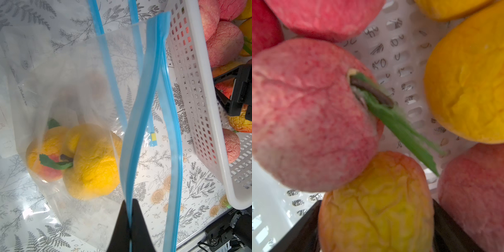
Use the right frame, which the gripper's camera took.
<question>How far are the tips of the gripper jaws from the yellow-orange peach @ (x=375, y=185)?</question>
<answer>0.039 metres.</answer>
